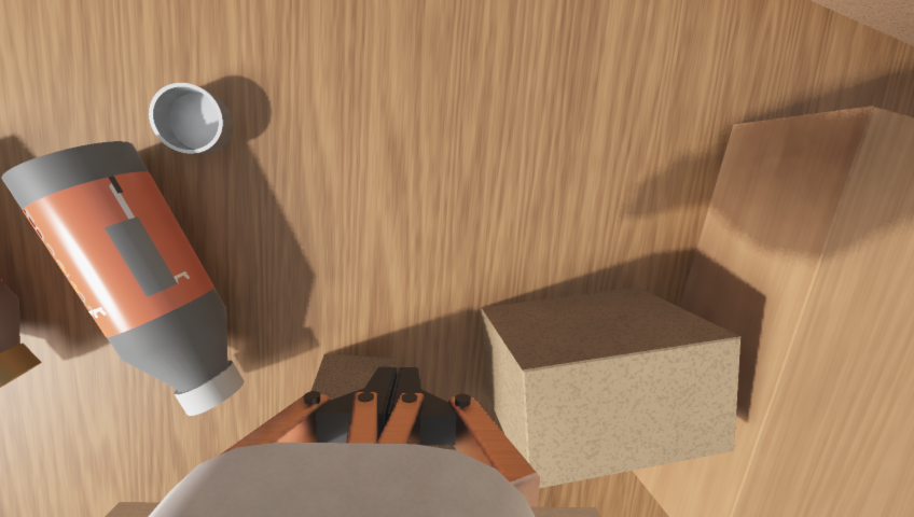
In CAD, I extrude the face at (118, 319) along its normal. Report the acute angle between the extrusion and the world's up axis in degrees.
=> About 11°.
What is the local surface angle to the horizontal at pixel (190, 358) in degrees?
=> About 36°.
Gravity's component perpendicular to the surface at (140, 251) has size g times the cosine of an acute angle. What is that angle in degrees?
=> About 40°.
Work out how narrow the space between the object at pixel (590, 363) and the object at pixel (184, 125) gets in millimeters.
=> About 171 millimeters.
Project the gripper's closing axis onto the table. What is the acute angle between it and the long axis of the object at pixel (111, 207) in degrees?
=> About 67°.
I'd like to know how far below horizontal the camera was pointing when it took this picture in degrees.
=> About 76°.
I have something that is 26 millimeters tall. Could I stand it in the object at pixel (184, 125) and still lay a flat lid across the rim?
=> Nope.
